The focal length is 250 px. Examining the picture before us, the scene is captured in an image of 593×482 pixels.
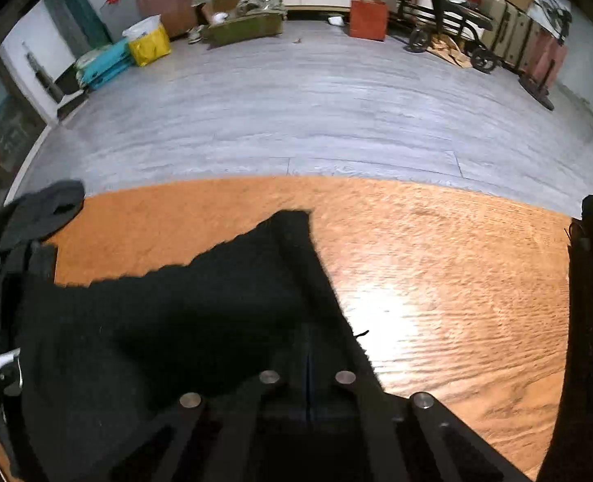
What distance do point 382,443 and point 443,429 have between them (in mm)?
22

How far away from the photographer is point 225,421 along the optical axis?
0.058 meters

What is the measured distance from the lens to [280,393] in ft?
0.239

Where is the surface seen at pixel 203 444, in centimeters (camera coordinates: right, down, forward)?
(-2.9, 6.0, 5.3)

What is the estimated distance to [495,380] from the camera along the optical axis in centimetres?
11.0

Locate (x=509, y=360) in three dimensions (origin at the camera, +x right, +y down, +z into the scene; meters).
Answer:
(0.150, 0.080, 0.114)

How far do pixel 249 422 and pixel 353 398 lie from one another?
3.4cm

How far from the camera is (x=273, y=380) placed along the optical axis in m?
0.077

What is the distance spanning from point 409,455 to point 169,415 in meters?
0.073

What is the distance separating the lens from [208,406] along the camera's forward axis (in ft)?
0.216

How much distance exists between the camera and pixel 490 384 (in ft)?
0.361

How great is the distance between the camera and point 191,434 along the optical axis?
5.1cm

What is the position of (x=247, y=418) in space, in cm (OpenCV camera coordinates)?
(-1.5, 5.2, 6.0)

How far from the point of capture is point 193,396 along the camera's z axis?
67 millimetres

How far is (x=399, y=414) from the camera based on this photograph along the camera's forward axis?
0.197 ft
